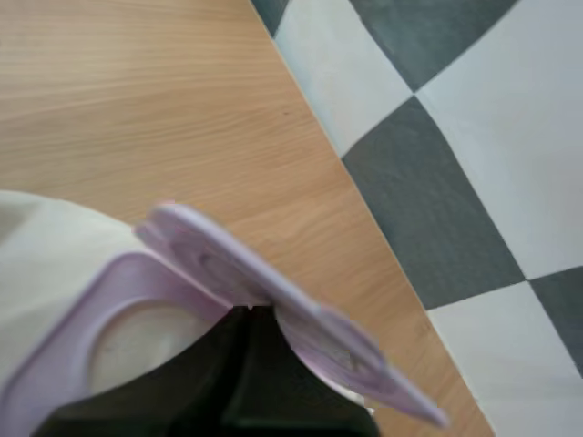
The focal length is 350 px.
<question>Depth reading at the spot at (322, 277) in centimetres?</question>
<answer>26.4 centimetres.</answer>
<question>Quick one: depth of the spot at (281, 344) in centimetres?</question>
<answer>8.8 centimetres.</answer>
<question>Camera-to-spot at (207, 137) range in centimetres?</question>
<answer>27.8 centimetres.</answer>
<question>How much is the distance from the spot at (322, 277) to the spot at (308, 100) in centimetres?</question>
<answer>17.1 centimetres.</answer>
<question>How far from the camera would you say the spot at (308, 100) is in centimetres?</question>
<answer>33.3 centimetres.</answer>
